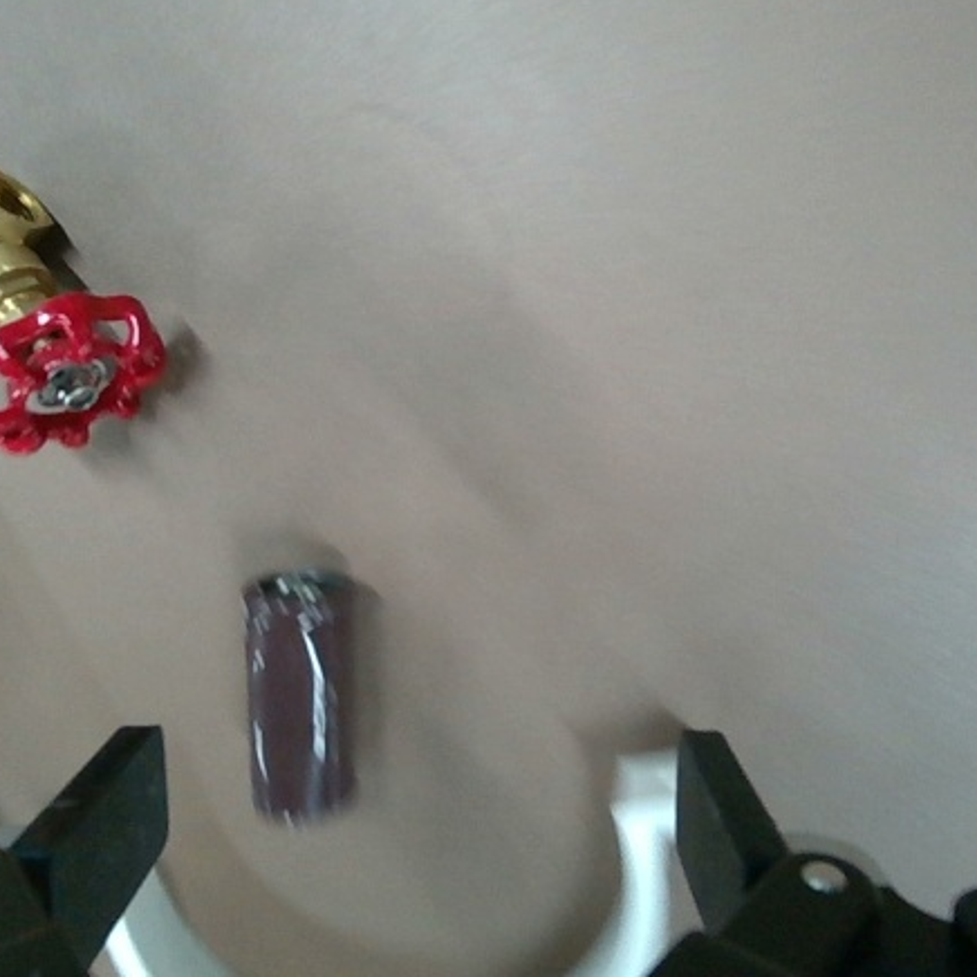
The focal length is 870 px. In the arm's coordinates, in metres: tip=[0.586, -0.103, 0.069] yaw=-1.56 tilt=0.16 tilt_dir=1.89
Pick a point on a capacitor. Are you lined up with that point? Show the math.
Capacitor: at (299, 700)
Where the gripper would land: (479, 637)
Error right in the image ≈ -0.044 m
Error up in the image ≈ -0.012 m
Image right, in the arm's axes = (cos(yaw), sin(yaw)) = (cos(-1.56), sin(-1.56)) = (0.011, -1.000)
Image up, in the arm's axes = (-sin(yaw), cos(yaw)) = (1.000, 0.011)
Move = error right × image right + error up × image up = -0.044 × (0.011, -1.000) + (-0.012) × (1.000, 0.011) = (-0.012, 0.044) m
New position = tip + move = (0.586, -0.103) + (-0.012, 0.044) = (0.574, -0.059) m
Distance to move = √((-0.012)² + 0.044²) = 0.046 m
Lined up (within 0.02 m)? 0.046 ≥ 0.02, so no
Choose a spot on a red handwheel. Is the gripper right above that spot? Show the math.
Red handwheel: at (32, 341)
Where the gripper would land: (479, 637)
Error right in the image ≈ -0.097 m
Error up in the image ≈ 0.083 m
Image right, in the arm's axes = (cos(yaw), sin(yaw)) = (cos(-1.56), sin(-1.56)) = (0.011, -1.000)
Image up, in the arm's axes = (-sin(yaw), cos(yaw)) = (1.000, 0.011)
Move = error right × image right + error up × image up = -0.097 × (0.011, -1.000) + 0.083 × (1.000, 0.011) = (0.082, 0.098) m
New position = tip + move = (0.586, -0.103) + (0.082, 0.098) = (0.668, -0.005) m
Distance to move = √(0.082² + 0.098²) = 0.128 m
Lined up (within 0.02 m)? 0.128 ≥ 0.02, so no
